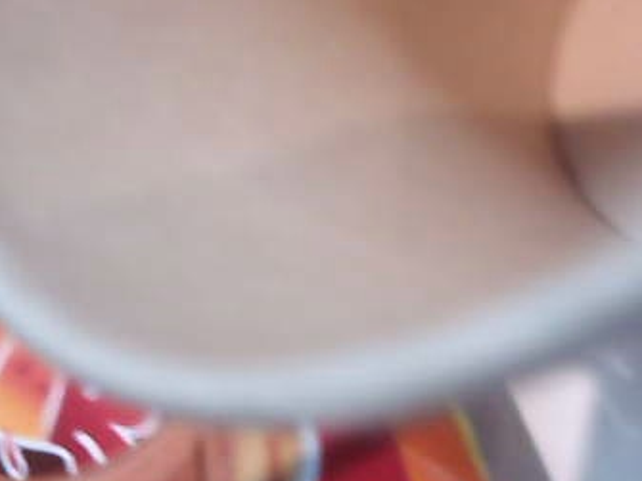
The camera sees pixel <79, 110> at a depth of 2.6 inches.
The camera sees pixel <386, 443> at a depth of 4.2 inches.
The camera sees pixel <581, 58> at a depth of 4.9 inches.
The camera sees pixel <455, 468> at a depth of 4.4 inches.
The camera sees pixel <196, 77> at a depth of 2.9 inches.
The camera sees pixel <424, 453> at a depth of 4.3 inches.
